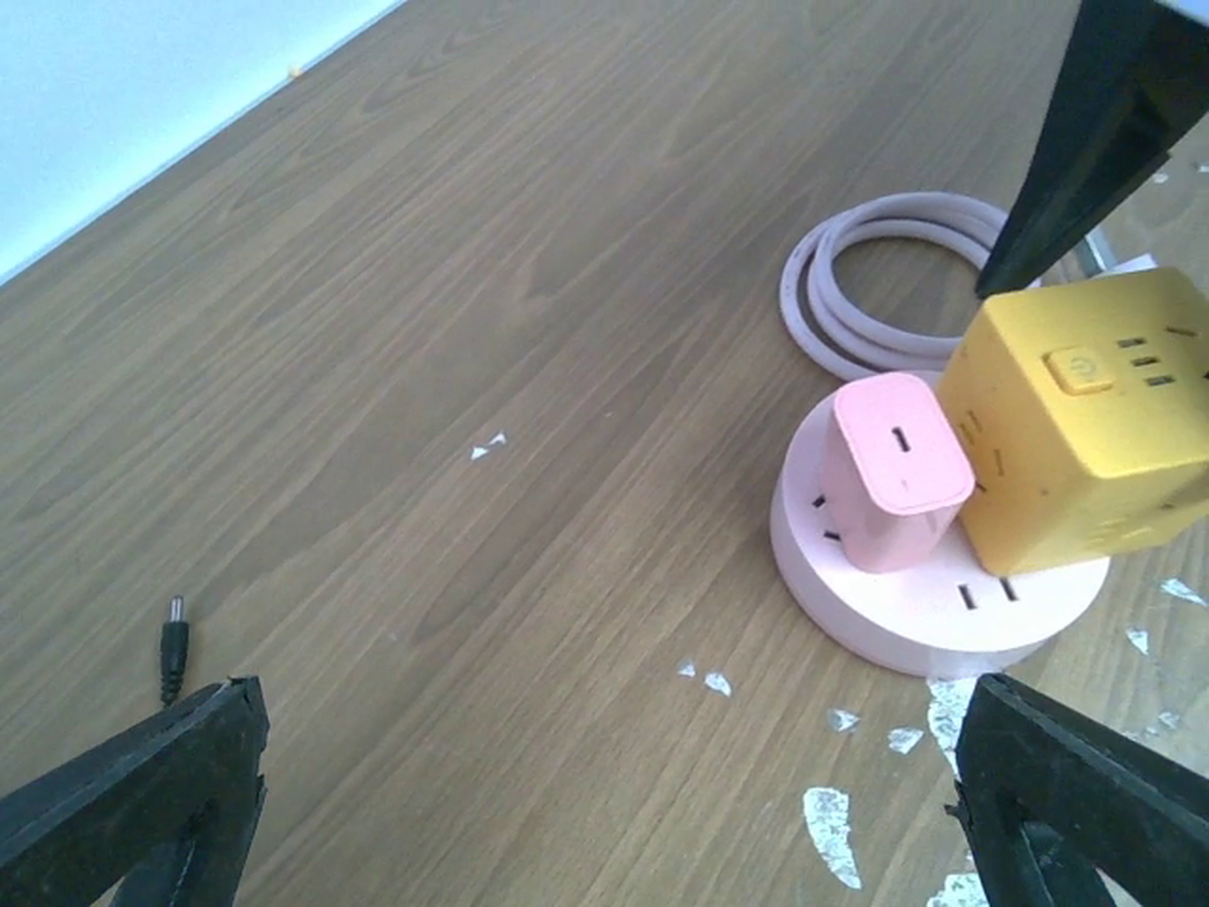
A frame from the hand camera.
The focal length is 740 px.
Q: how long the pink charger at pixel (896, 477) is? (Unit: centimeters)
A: approx. 5.5 cm
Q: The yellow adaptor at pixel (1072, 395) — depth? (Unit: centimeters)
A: approx. 17.9 cm
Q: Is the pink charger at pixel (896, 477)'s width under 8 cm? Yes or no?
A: yes
